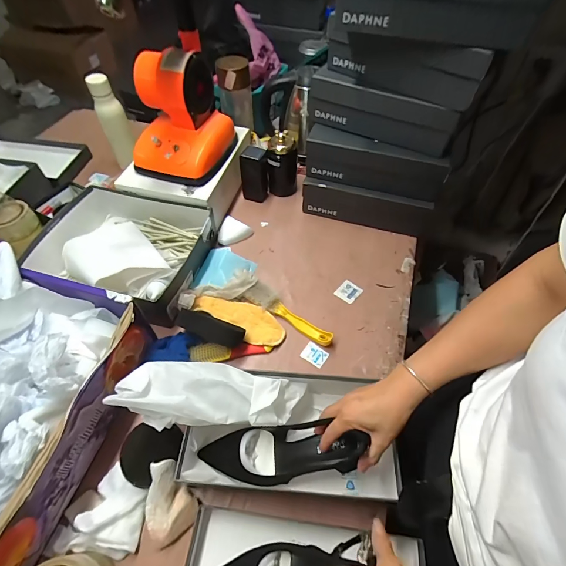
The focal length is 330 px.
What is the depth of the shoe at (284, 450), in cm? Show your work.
Edges: (197, 456), (370, 437)
Physical span across the line of sight ≈ 25.4 cm
Apparent span = √((370 − 197)² + (456 − 437)²) = 174 px
Distance from the camera = focal length × physical span ÷ apparent span = 330 × 25.4 ÷ 174 = 48.2 cm
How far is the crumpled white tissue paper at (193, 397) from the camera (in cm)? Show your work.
Edges: (103, 400), (307, 391)
Physical span across the line of sight ≈ 29.5 cm
Apparent span = √((307 − 103)² + (400 − 391)²) = 204 px
Distance from the camera = focal length × physical span ÷ apparent span = 330 × 29.5 ÷ 204 = 47.7 cm
